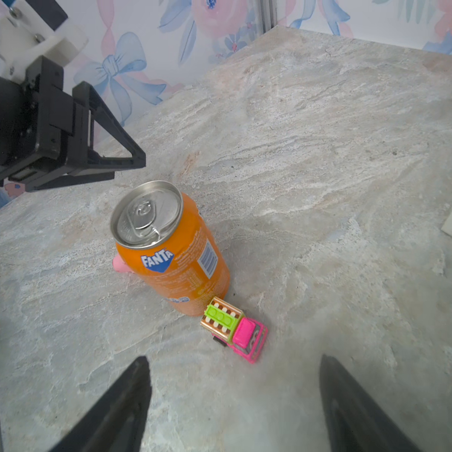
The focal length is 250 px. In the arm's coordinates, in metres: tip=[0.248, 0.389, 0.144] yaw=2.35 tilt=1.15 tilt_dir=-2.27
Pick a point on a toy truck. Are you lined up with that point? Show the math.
Toy truck: pixel (234, 330)
Spot straight below the gripper: (268, 406)
Gap right in the image ≈ -0.020 m
Gap up in the image ≈ 0.045 m
Image right, in the arm's axes = (cos(yaw), sin(yaw)) = (cos(2.35), sin(2.35)) = (-0.703, 0.711)
Image up, in the arm's axes = (-sin(yaw), cos(yaw)) = (-0.711, -0.703)
Move = gap right · image right + gap up · image up = -0.020 · (-0.703, 0.711) + 0.045 · (-0.711, -0.703) = (-0.018, -0.046) m
Goal = tip + move = (0.248, 0.389) + (-0.018, -0.046) = (0.230, 0.343) m
Distance to move = √((-0.018)² + (-0.046)²) = 0.049 m
Lined up (within 0.02 m)? 0.049 ≥ 0.02, so no
